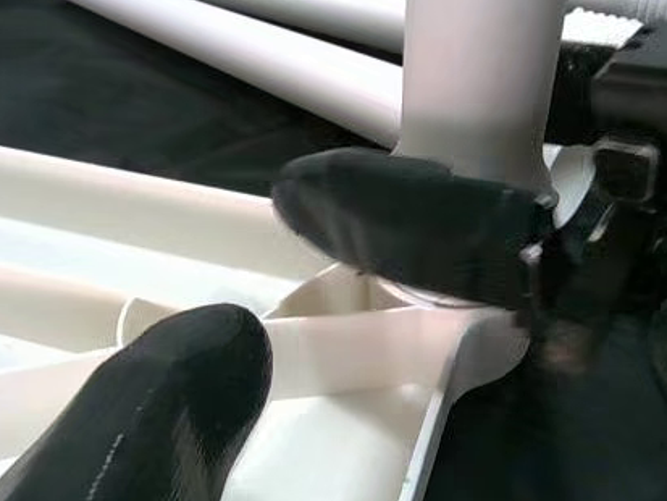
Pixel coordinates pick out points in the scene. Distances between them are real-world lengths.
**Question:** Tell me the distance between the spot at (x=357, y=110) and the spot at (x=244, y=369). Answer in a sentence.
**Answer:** A string stretched from the spot at (x=357, y=110) to the spot at (x=244, y=369) would measure 23.1 cm.

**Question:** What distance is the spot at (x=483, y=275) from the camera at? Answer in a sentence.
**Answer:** The distance from the camera to the spot at (x=483, y=275) is 12.7 cm.

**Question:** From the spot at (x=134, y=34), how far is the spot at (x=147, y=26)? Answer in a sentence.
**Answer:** Between the spot at (x=134, y=34) and the spot at (x=147, y=26), the distance is 3.1 cm.

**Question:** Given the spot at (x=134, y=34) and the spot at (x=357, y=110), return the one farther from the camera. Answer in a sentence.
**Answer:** Comparing the spot at (x=357, y=110) and the spot at (x=134, y=34), the more distant object is the spot at (x=134, y=34).

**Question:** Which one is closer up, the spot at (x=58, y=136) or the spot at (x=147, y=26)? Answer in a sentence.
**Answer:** Weighing the spot at (x=58, y=136) against the spot at (x=147, y=26) for camera distance, the nearer is the spot at (x=58, y=136).

